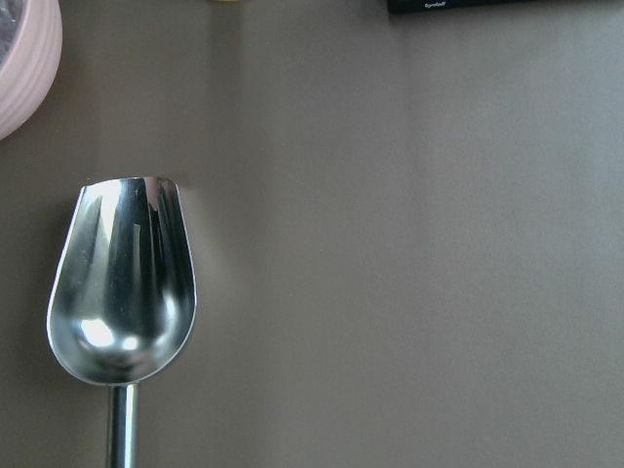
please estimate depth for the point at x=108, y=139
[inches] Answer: 13.5 in
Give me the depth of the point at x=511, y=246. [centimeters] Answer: 33.0 cm
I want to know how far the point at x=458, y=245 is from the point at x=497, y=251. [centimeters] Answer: 2.9 cm
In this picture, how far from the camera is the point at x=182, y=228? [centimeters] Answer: 31.3 cm
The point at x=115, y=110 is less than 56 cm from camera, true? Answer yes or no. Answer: Yes
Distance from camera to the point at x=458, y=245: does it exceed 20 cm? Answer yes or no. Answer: Yes
